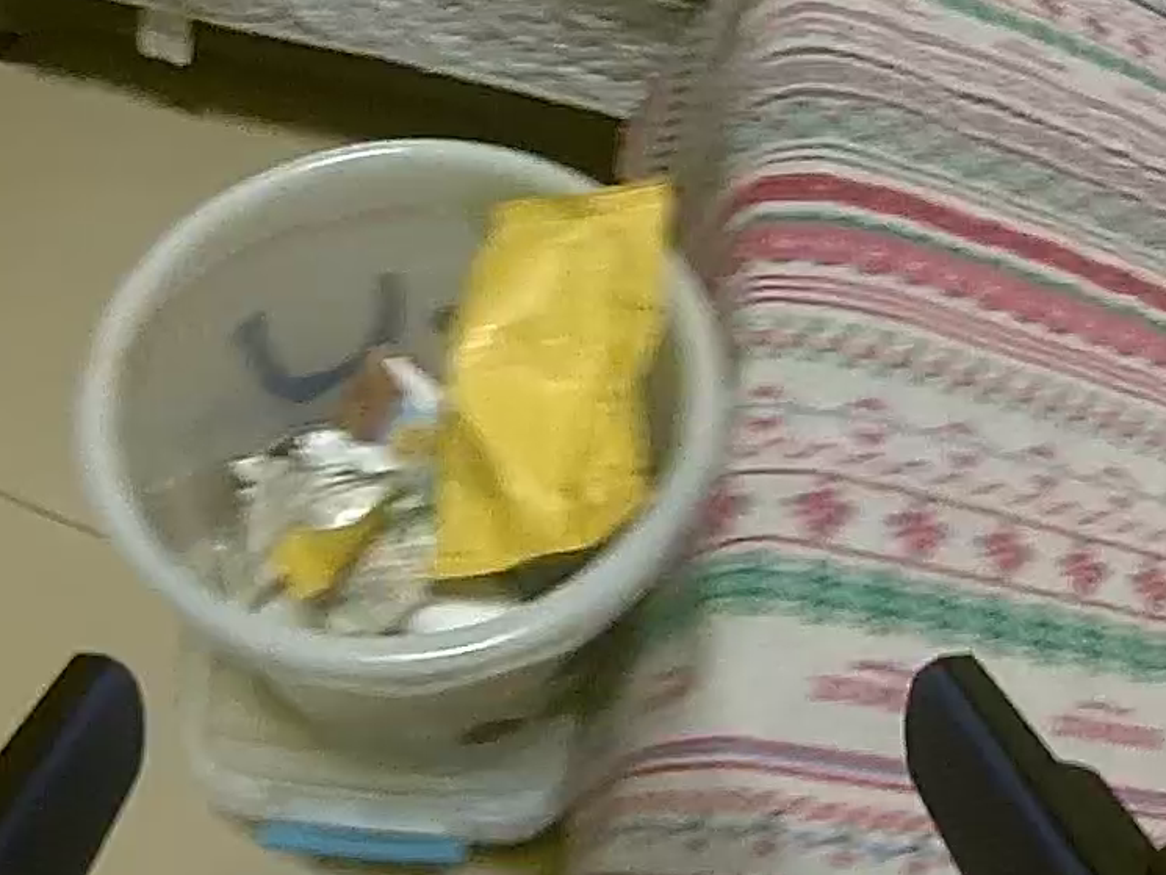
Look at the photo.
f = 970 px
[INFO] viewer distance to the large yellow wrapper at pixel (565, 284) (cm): 28.5
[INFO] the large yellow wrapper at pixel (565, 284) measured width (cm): 5.6
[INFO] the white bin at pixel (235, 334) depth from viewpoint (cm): 33.8
